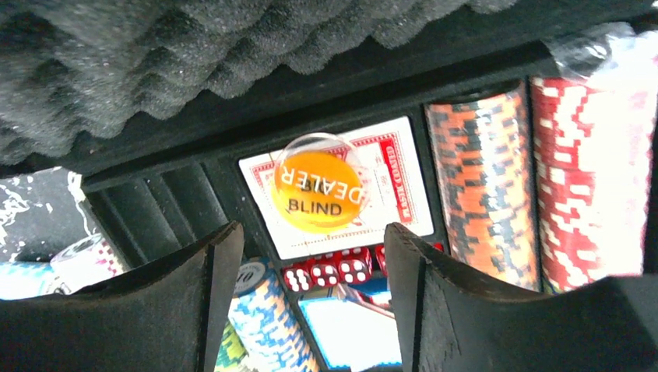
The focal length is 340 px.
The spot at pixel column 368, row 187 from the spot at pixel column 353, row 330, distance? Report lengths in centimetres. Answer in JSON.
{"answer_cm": 10.1}
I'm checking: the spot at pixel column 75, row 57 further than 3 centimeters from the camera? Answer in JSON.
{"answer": true}
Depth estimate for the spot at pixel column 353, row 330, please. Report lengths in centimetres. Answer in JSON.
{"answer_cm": 21.5}
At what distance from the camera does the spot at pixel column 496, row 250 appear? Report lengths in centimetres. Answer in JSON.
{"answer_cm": 15.4}
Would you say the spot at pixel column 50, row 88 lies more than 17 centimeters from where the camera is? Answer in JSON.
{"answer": false}
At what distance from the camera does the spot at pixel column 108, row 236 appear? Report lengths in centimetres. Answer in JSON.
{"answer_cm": 20.6}
